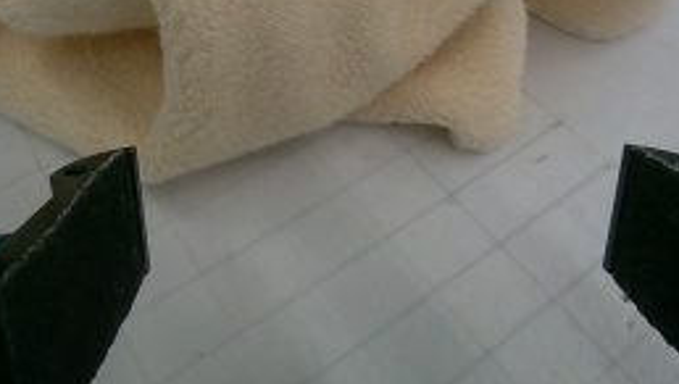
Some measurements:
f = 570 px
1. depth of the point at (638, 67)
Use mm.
200
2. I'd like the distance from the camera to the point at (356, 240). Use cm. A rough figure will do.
16
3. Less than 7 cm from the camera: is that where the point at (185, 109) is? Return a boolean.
false
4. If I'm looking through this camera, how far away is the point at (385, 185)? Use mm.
171
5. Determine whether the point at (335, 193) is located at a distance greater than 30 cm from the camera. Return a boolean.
false
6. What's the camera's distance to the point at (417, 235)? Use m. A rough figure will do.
0.16
